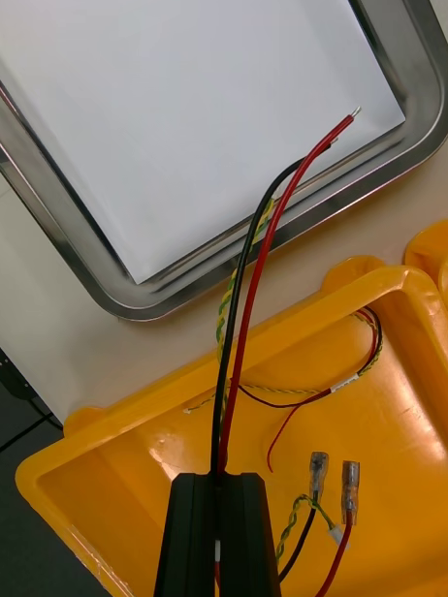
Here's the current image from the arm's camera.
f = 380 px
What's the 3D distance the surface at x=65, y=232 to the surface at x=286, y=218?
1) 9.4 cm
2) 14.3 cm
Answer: 2
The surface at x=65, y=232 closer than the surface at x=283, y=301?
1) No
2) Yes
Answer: 2
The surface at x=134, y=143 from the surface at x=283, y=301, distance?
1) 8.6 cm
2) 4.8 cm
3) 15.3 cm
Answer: 3
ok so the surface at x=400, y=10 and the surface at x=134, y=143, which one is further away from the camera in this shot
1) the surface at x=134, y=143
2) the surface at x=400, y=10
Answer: 1
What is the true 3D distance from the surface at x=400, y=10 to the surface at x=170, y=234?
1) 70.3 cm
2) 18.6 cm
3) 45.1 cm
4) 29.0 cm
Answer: 2
